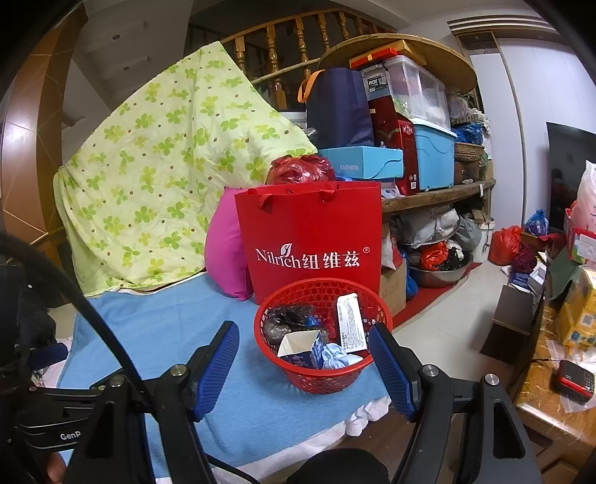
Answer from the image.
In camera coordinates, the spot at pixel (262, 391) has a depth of 38.7cm.
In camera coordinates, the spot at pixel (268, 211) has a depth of 47.7cm.
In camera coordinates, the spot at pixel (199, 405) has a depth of 6.4cm.
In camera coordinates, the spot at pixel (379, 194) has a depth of 41.9cm.
